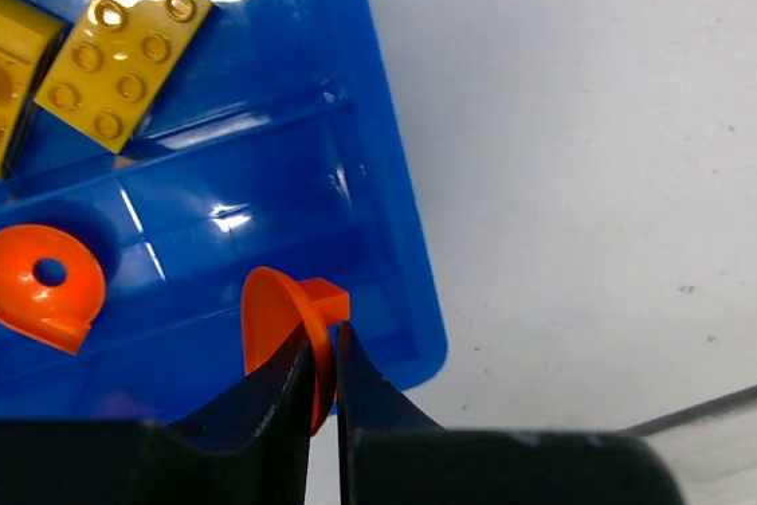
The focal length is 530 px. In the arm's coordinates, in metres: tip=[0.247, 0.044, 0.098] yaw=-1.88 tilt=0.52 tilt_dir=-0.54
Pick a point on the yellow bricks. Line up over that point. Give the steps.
Yellow bricks: at (126, 43)
Spot straight below the gripper: (308, 234)
Error right in the image ≈ -0.061 m
Error up in the image ≈ 0.077 m
Image right, in the arm's axes = (cos(yaw), sin(yaw)) = (cos(-1.88), sin(-1.88)) = (-0.304, -0.953)
Image up, in the arm's axes = (-sin(yaw), cos(yaw)) = (0.953, -0.304)
Move = error right · image right + error up · image up = -0.061 · (-0.304, -0.953) + 0.077 · (0.953, -0.304) = (0.092, 0.035) m
Goal = tip + move = (0.247, 0.044) + (0.092, 0.035) = (0.339, 0.079) m
Length of the move = √(0.092² + 0.035²) = 0.098 m
Lined up to begin with (within 0.02 m)? 0.098 ≥ 0.02, so no
